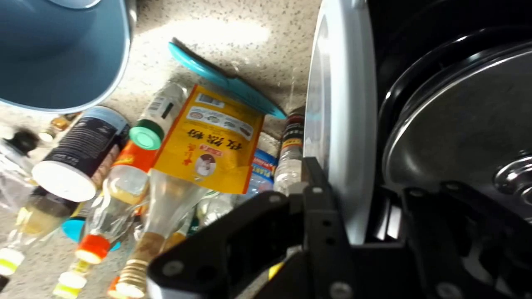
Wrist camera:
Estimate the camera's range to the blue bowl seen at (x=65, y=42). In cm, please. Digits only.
41.1
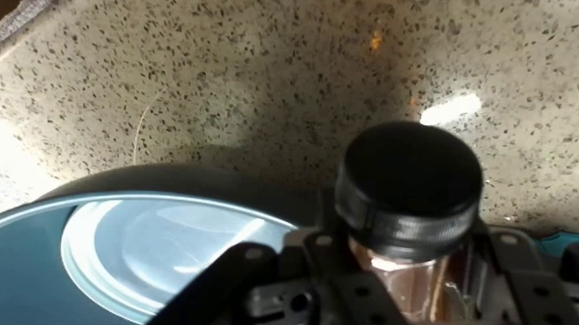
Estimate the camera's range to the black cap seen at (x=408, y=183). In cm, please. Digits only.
12.8
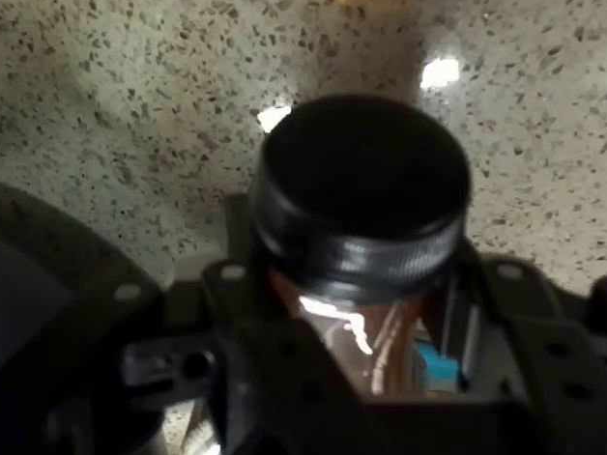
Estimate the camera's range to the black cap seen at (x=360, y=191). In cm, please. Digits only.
13.1
